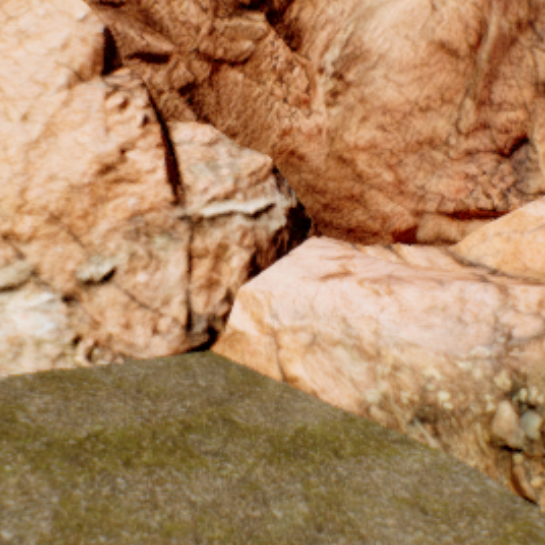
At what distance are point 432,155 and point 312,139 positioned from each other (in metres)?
2.57

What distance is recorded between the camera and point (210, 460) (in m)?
8.76

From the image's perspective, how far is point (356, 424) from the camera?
10506mm

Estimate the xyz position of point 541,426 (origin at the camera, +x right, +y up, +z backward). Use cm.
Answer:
(371, -205, -924)

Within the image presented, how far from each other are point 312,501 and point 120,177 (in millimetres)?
6182

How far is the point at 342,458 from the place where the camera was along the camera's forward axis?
31.2 ft

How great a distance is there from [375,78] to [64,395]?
26.8 feet

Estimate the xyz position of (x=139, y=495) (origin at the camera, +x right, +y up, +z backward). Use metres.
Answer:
(-1.51, -2.46, -7.74)

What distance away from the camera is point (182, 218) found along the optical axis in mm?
11679

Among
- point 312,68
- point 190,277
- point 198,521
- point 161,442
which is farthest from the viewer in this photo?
point 312,68

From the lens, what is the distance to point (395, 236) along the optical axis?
14.5m

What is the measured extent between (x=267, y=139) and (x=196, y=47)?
2334 mm

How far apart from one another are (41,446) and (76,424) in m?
0.65

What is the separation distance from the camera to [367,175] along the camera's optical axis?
535 inches

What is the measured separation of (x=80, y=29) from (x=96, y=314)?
5.61m

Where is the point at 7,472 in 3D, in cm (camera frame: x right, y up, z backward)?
(-294, -216, -755)

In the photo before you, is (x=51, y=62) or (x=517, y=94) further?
(x=517, y=94)

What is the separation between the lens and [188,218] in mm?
11741

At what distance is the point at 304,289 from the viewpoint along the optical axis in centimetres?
1202

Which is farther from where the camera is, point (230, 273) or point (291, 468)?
point (230, 273)

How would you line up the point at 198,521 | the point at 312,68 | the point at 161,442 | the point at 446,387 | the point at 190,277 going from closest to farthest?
the point at 198,521
the point at 161,442
the point at 446,387
the point at 190,277
the point at 312,68

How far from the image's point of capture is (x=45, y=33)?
39.2 feet

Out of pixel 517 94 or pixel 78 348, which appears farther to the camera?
pixel 517 94
